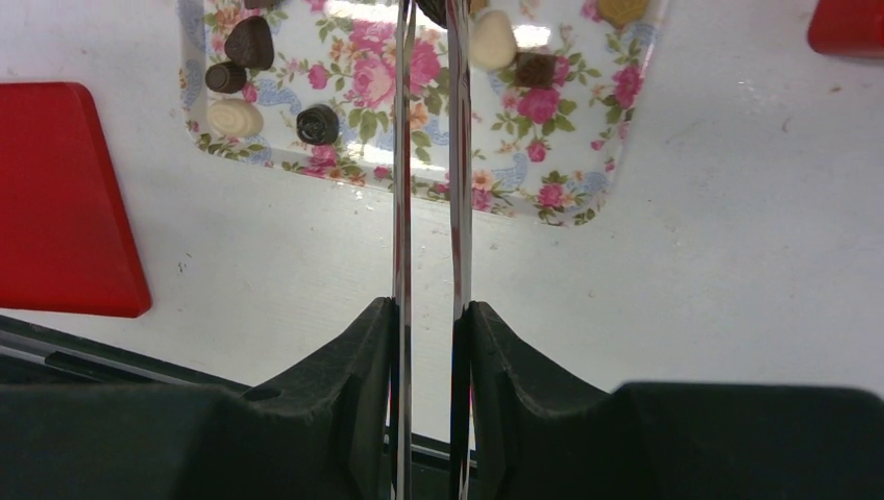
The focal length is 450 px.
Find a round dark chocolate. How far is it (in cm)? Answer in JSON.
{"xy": [317, 119], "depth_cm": 30.1}
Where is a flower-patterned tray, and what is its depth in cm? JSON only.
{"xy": [550, 132], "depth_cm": 29.1}
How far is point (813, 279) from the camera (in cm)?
29.7
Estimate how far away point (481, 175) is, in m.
0.31
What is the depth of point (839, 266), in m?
0.29
